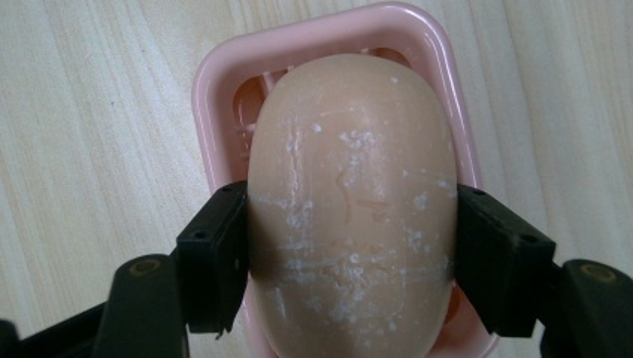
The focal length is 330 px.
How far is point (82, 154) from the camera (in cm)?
13.8
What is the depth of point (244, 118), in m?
0.11
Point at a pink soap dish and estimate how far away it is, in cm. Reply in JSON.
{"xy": [387, 30], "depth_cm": 10.2}
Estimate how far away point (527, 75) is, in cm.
13.3
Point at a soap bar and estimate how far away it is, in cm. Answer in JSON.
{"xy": [353, 176], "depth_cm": 7.1}
